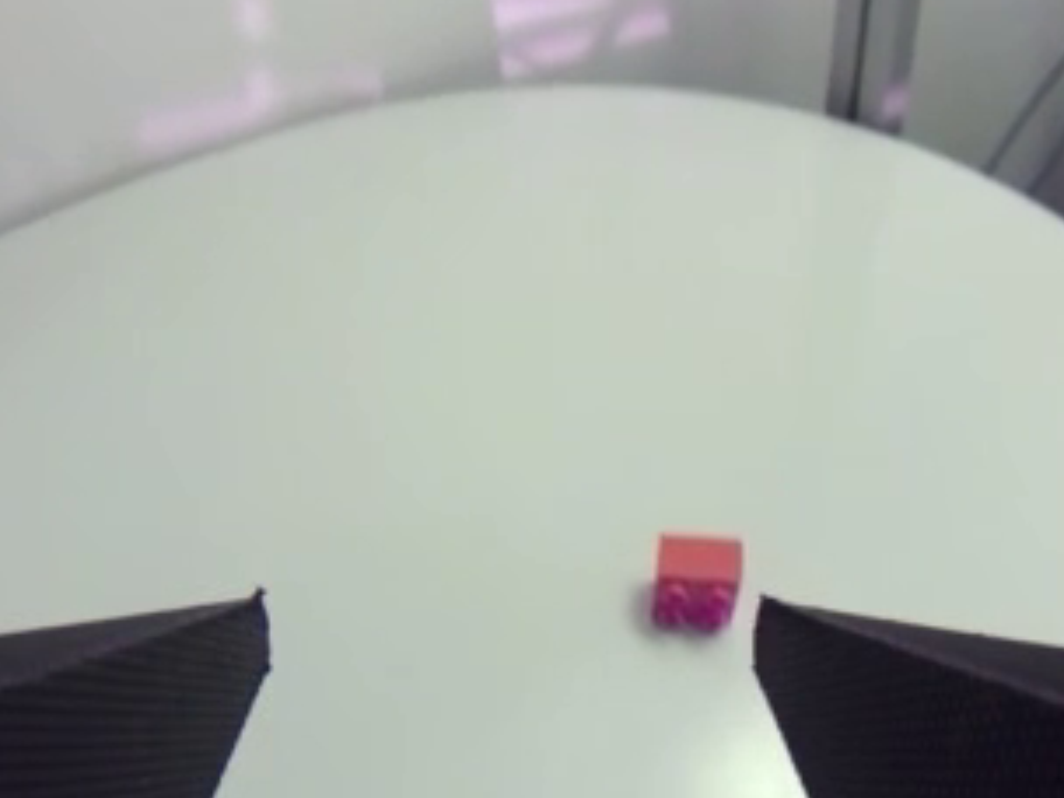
The camera is separated from the lone red brick located at 698,582 by 27.5 centimetres.
For the lone red brick located at 698,582, the width is 3.2 centimetres.
